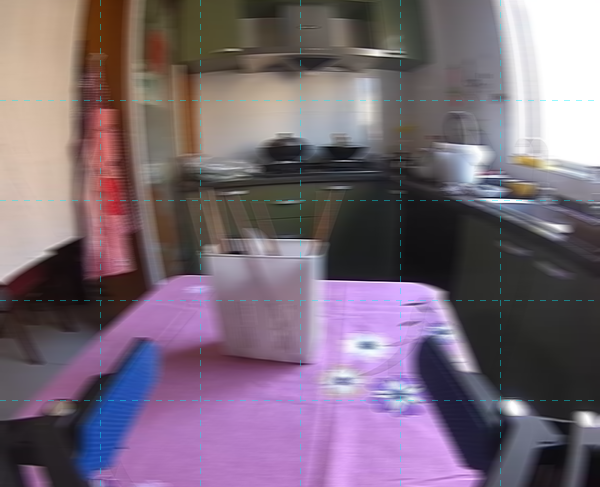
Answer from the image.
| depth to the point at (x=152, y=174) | 1.44 m |
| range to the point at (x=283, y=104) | 2.26 m |
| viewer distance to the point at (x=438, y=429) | 0.28 m |
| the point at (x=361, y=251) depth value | 2.11 m |
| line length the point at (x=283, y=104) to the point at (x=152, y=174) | 1.26 m |
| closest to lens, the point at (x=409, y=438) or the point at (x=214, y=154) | the point at (x=409, y=438) |
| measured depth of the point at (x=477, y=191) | 1.18 m |
